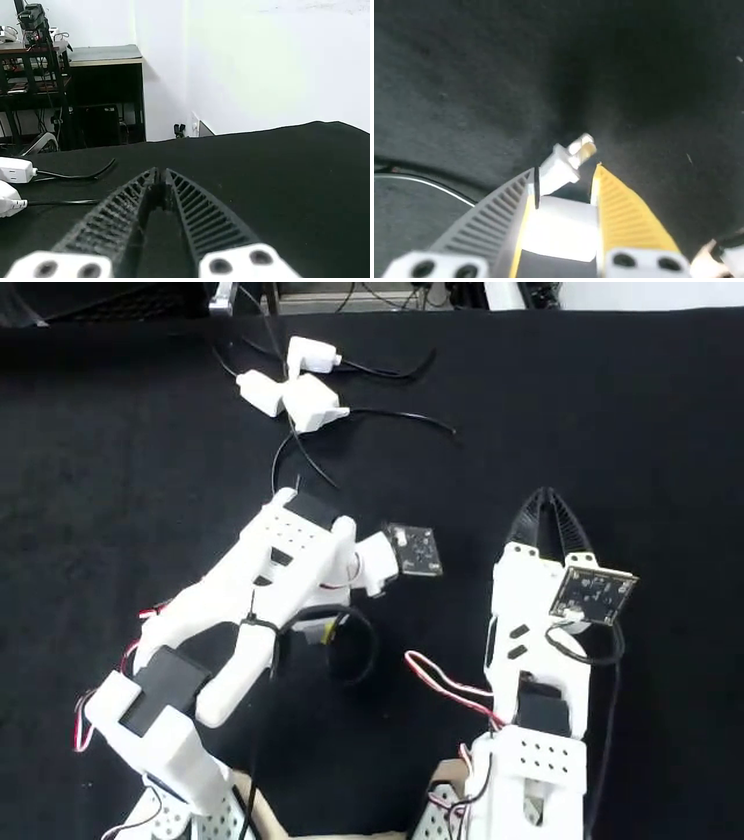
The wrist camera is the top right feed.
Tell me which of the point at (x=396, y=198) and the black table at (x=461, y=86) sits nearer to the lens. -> the black table at (x=461, y=86)
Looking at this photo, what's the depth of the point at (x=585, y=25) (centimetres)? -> approximately 11.5 cm
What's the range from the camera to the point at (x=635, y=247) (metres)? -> approximately 0.078 m
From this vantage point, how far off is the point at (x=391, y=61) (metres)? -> approximately 0.119 m
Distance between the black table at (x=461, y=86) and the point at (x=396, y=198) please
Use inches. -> approximately 3.2 in
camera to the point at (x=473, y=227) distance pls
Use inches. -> approximately 3.5 in
